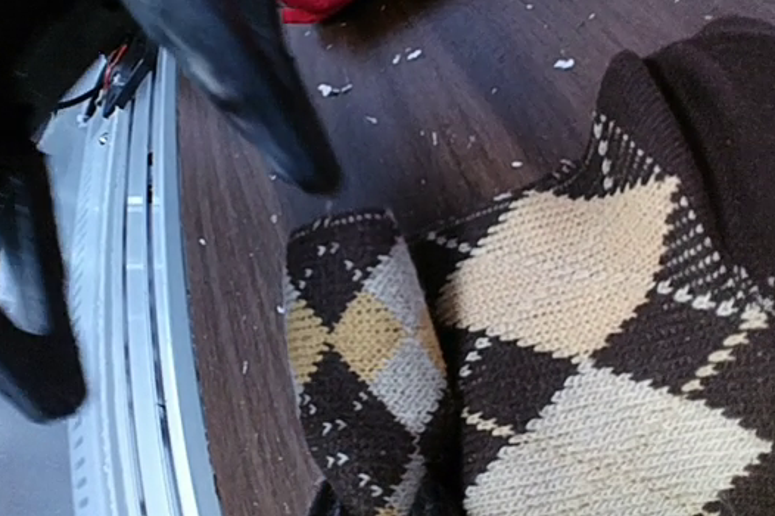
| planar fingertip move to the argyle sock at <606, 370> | right 0.036 m, up 0.037 m |
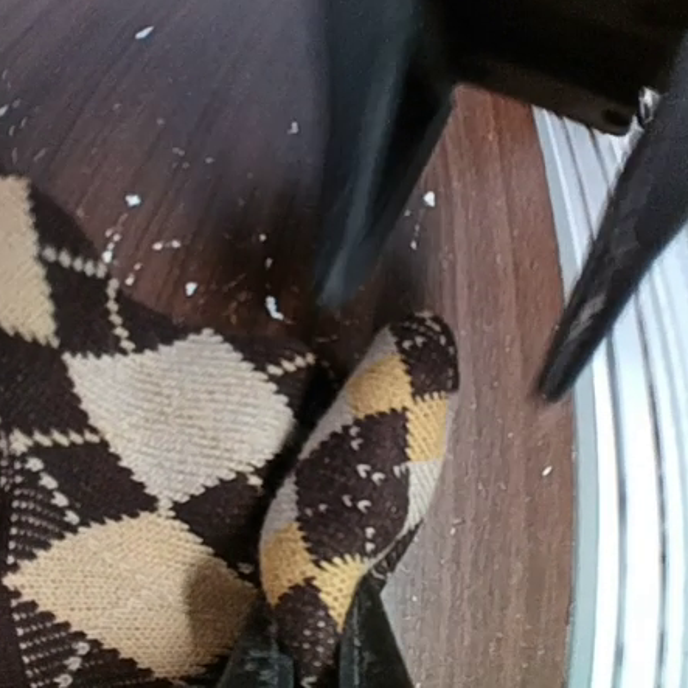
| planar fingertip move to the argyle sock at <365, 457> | right 0.008 m, up 0.029 m |
